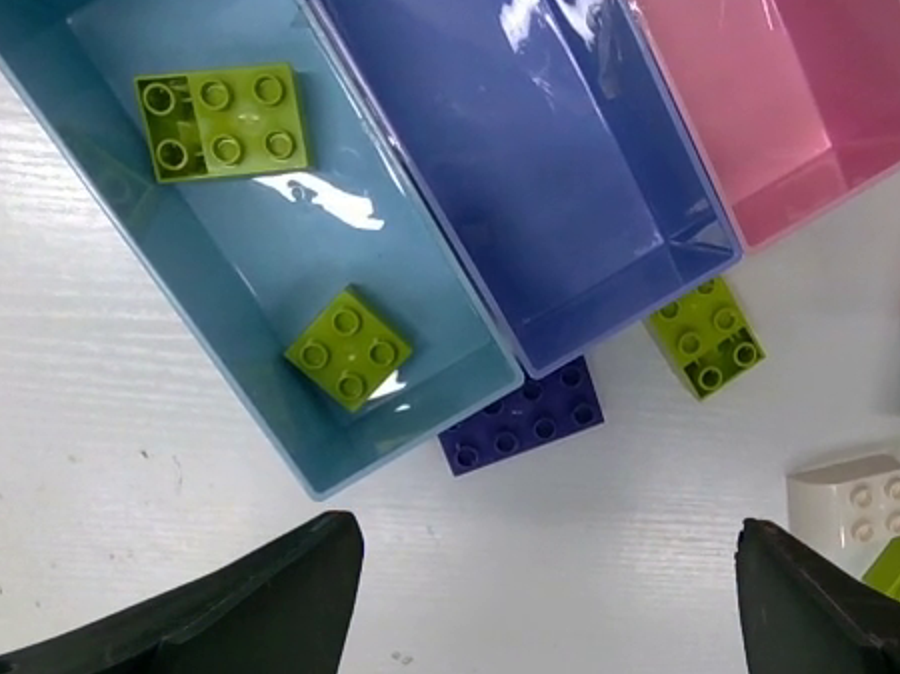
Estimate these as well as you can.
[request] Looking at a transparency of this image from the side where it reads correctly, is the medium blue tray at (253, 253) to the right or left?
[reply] left
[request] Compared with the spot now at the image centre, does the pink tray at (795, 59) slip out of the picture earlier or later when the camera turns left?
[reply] earlier
